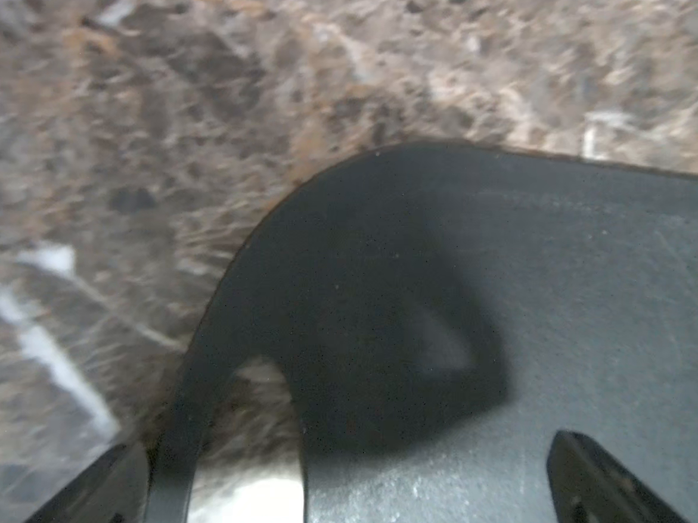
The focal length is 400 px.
Operator: Along the viewing direction, how far away is the point at [502, 324] (cm)?
Robot: 11.1
Operator: So how far away from us is the board near [642, 290] in this picture (cm)? Write "N/A" for anything that's not in the picture.
Robot: 11.7
Operator: Find the depth of the point at [251, 404]. Use cm.
Robot: 10.1
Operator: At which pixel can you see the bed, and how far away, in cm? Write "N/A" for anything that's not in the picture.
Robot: N/A
